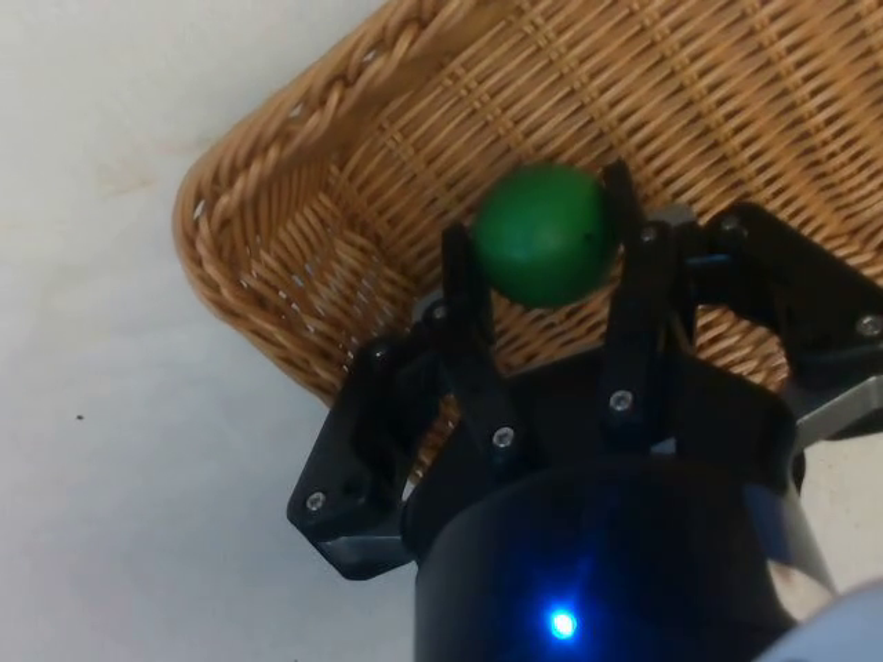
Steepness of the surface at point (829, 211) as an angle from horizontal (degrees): 5
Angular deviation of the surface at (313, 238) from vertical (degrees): 24
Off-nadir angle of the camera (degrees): 34
